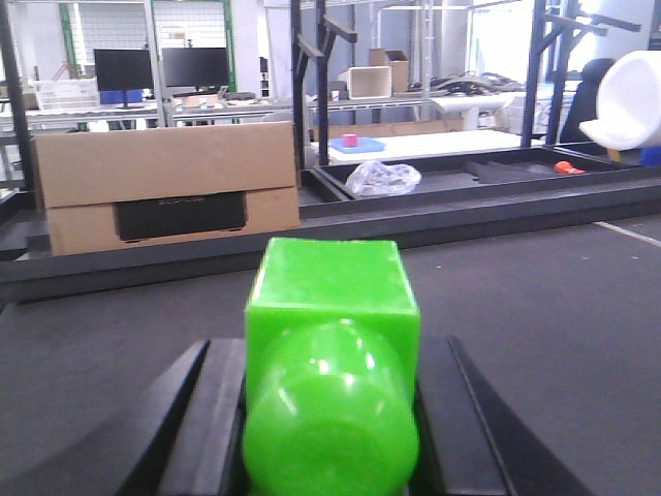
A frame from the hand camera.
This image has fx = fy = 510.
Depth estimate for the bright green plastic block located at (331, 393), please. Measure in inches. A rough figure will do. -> around 3 in
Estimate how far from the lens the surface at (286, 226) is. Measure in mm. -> around 1014 mm
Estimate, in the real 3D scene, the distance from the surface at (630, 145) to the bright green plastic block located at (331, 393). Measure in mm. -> around 1904 mm
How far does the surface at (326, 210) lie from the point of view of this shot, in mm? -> around 1281 mm
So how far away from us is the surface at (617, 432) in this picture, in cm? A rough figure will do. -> around 56 cm
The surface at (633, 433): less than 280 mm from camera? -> no
